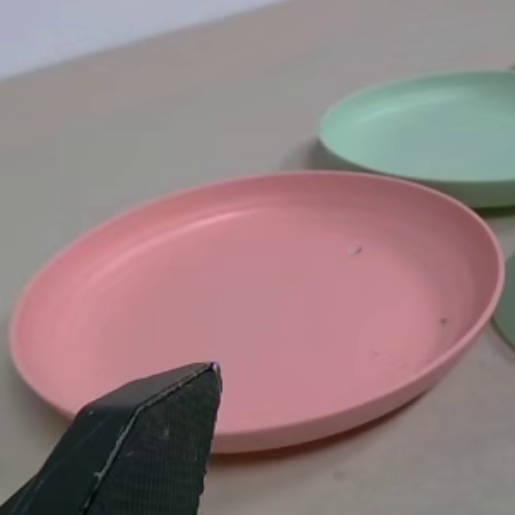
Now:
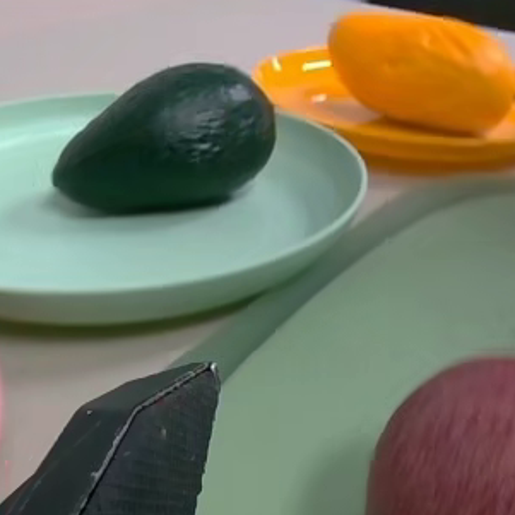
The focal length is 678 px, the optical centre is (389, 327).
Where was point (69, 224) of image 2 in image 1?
[432, 160]
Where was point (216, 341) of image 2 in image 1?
out of view
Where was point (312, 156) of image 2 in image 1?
out of view
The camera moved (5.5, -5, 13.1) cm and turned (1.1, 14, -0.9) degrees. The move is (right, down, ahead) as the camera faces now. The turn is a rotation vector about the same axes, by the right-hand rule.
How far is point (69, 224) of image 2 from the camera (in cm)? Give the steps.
In image 1: (432, 160)
Lens distortion: small
Corrected for the turn = (432, 160) rotated by (-1.1, -14, 0.9) degrees = (268, 171)
Parallax in x = 268 - 69 = 199 px
Pixels from centre = 268 - 389 = -121 px
Depth = (focal length · move right - pixels from centre · move ahead) / parallax = (678 · 5.5 - (-121) · 13.1) / 199 = (3729 - (-1585.1)) / 199 = 5314.1 / 199 = 26.7 cm
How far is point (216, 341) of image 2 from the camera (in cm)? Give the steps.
In image 1: out of view, so can't triangulate
Depth ≈ 20.8 cm
